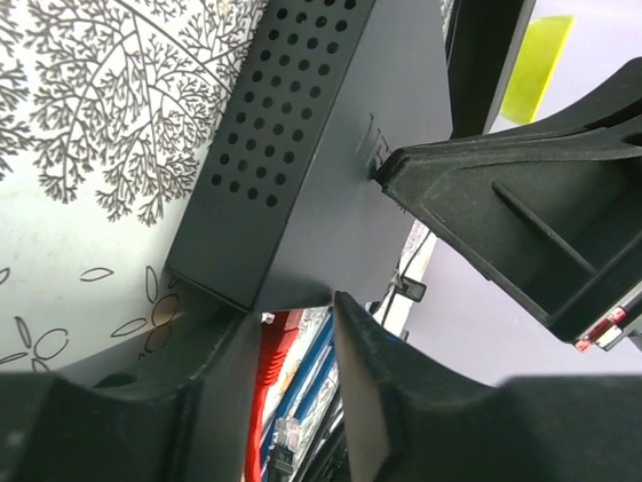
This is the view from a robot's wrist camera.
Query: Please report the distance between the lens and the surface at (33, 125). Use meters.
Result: It's 0.063 meters away.
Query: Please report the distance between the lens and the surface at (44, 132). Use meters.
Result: It's 0.065 meters away.
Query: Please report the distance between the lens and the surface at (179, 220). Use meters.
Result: It's 0.102 meters away.
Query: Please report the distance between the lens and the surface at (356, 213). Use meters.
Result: It's 0.139 meters away.
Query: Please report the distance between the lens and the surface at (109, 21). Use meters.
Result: It's 0.068 meters away.
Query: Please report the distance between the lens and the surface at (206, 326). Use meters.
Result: It's 0.105 meters away.
